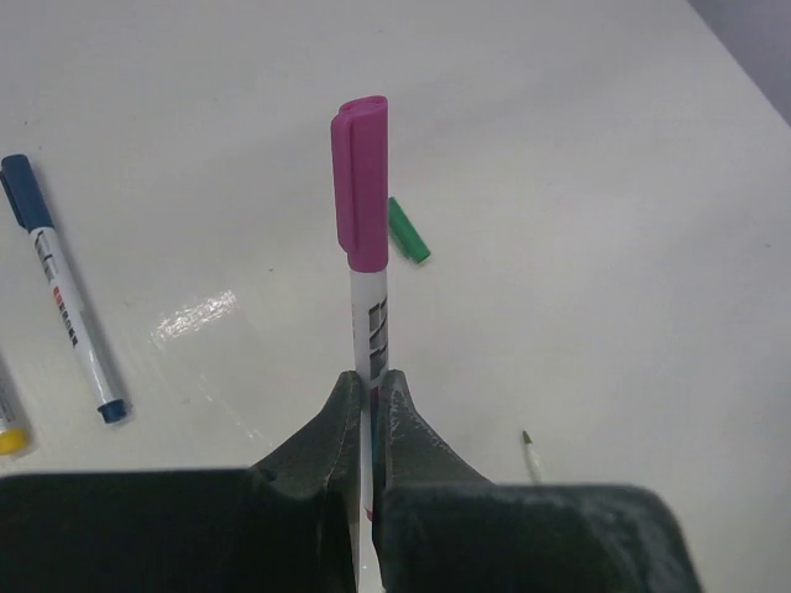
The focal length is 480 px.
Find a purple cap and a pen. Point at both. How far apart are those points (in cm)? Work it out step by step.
Purple cap: at (359, 129), depth ≈ 10.5 cm
Pen: at (20, 185), depth ≈ 23.1 cm
Difference in the image plane ≈ 17.7 cm
Depth difference = 23.1 - 10.5 = 12.6 cm
Straight-line distance = √(difference in the image plane² + depth difference²) = √(17.7² + 12.6²) = 21.7 cm
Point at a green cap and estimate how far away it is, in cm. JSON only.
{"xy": [404, 235], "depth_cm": 28.3}
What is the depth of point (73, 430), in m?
0.212
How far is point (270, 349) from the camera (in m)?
0.248
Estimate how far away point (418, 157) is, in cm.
31.5
